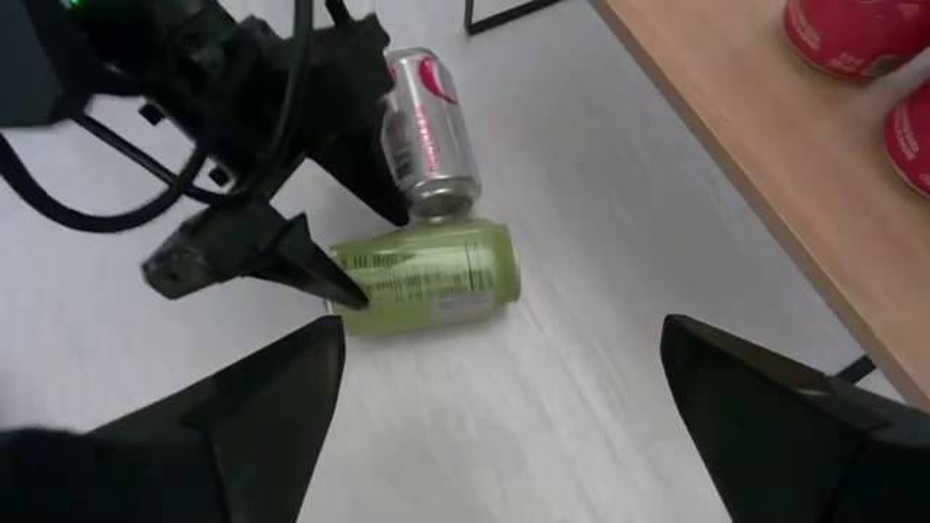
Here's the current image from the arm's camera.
in this photo, which way does the silver can seen at (425, 135) have to slide to end up at the red strawberry can seen at (898, 131): right or left?
right
Compared with the red strawberry can seen at (898, 131), is the silver can seen at (425, 135) closer to the camera or farther from it?
farther
The green can seen at (433, 273) is the target. Which way does the red strawberry can seen at (898, 131) have to move in the image to reach it, right or left?
left
